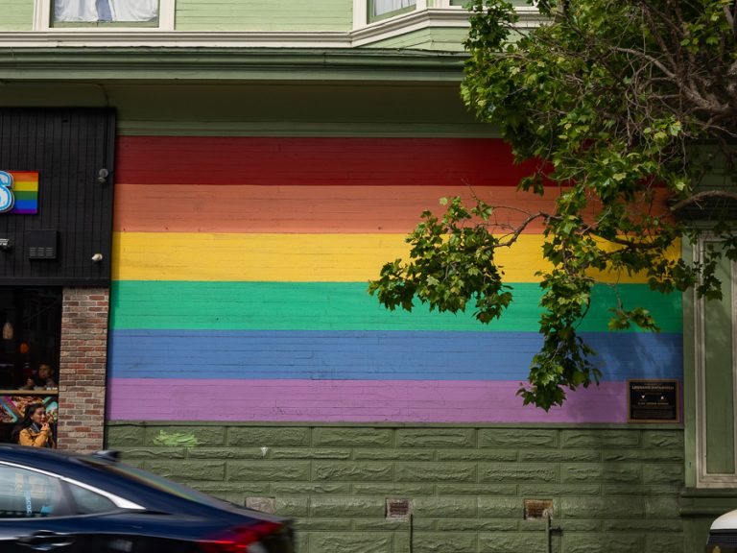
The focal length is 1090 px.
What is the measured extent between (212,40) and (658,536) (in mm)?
7836

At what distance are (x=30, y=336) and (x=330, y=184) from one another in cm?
402

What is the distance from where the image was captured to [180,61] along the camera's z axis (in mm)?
12558

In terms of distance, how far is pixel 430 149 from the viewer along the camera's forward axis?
13039mm

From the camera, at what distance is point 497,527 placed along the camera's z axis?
12.5 meters

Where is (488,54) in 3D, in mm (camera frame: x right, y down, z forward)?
(1148, -2117, 10347)

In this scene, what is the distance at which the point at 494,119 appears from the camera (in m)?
10.4

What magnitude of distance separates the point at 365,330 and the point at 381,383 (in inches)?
25.5

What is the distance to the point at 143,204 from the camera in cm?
1307

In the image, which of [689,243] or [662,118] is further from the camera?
[689,243]

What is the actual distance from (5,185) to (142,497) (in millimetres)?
7678

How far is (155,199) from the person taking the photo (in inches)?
515

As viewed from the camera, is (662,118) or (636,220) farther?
(636,220)

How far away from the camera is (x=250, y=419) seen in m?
12.8

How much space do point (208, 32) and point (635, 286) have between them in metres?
5.91

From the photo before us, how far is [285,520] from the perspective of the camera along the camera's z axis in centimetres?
685

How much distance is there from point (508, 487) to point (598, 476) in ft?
3.47

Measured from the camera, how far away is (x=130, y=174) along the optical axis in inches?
516

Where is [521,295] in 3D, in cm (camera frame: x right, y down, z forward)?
(181, 22, 1281)

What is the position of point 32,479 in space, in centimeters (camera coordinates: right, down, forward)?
(-194, 117, 633)
